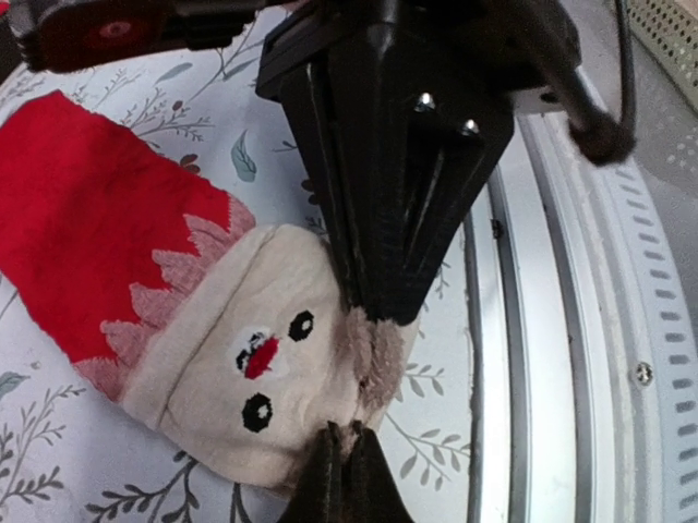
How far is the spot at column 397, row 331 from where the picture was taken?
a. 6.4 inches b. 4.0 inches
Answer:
b.
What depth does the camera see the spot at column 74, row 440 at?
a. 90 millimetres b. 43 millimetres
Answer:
a.
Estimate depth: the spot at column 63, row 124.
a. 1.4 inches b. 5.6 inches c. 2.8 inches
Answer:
b.
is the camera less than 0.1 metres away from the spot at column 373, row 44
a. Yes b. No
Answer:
a.
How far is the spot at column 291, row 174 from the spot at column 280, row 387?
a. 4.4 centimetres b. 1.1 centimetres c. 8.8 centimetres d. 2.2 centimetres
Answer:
c.
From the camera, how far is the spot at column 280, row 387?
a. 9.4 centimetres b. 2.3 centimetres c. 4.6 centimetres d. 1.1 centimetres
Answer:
a.
